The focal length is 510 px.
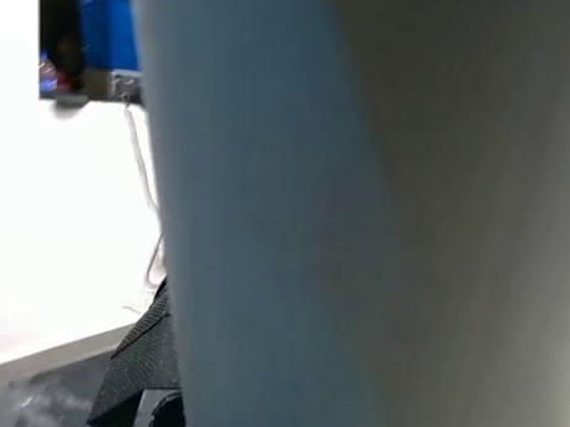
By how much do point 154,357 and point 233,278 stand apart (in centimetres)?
2.7

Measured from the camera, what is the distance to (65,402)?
0.425 meters

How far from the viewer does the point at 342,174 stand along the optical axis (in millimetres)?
44

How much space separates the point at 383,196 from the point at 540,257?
17mm

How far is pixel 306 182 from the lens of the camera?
4.5 centimetres

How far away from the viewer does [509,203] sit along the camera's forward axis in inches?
1.77

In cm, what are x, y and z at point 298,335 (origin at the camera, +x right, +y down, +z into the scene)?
(0.1, 1.2, 5.2)

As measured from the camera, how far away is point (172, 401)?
0.067 metres

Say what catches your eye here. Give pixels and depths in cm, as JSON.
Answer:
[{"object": "leg", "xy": [377, 203], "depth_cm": 4.5}]

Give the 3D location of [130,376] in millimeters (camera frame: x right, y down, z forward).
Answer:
(-21, 22, 70)

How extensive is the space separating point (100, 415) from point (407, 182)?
0.166 feet

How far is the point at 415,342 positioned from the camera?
0.165ft

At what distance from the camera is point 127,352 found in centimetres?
7.4

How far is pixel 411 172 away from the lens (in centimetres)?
4.3

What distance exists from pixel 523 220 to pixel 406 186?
0.038 feet
